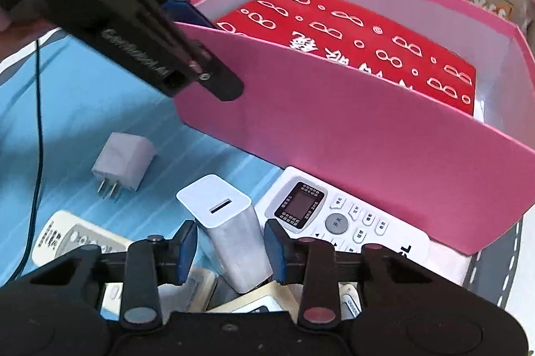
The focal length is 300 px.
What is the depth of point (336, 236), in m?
0.187
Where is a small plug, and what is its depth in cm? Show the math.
Location: (123, 162)
Edge pixels: (108, 190), (137, 135)
Apparent size = √((137 - 108)² + (190 - 135)²) = 62 px
Actual size ≈ 5.4 cm
Depth = focal length × actual size / apparent size = 300 × 5.4 / 62 = 26.1 cm
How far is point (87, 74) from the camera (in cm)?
36.0
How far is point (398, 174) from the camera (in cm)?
17.6
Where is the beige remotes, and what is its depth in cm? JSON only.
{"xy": [70, 240], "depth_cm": 20.2}
